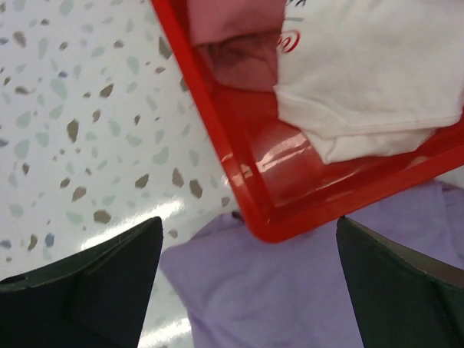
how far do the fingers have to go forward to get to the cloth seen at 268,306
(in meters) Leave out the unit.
0.008
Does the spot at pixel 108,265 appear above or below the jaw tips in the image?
Below.
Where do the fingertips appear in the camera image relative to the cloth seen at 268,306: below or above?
Above.
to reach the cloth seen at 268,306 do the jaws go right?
Yes.
